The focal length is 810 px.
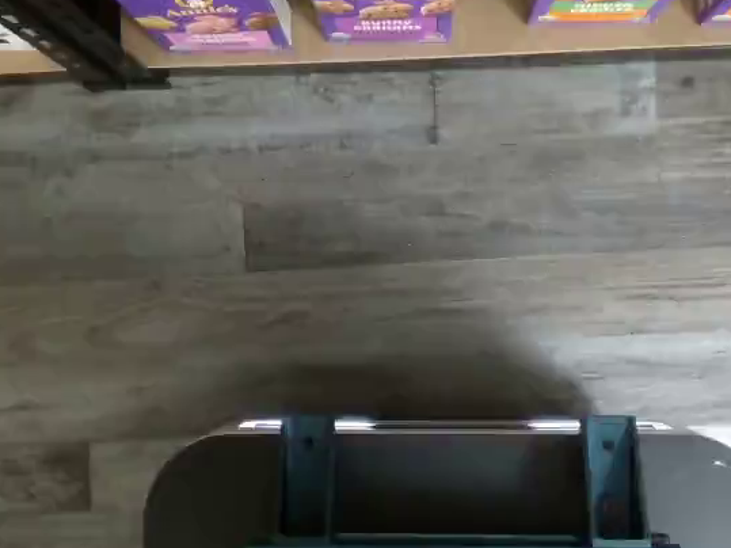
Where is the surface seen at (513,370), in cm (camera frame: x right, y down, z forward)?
(17.7, 11.6, 96.5)

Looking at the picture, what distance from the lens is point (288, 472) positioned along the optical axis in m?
0.637

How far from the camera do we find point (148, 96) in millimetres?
1019

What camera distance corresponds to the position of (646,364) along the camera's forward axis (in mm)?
958

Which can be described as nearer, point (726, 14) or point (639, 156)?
point (726, 14)

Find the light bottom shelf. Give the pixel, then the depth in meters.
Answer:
(494, 40), 0.924 meters

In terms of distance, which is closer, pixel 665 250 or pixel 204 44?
pixel 204 44

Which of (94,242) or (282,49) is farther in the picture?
(94,242)

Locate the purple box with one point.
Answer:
[204,10]

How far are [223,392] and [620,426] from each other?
525 mm

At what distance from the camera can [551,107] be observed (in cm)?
98.6

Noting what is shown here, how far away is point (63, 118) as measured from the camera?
40.30 inches

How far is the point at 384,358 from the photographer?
978 millimetres

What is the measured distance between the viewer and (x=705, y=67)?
97.9 centimetres

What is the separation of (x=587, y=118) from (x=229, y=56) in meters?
0.424

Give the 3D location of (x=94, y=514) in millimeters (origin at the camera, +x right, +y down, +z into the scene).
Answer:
(-324, 289, 988)

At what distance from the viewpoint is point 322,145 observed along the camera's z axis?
3.282 feet

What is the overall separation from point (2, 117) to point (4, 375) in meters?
0.312

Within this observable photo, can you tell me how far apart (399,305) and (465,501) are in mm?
368
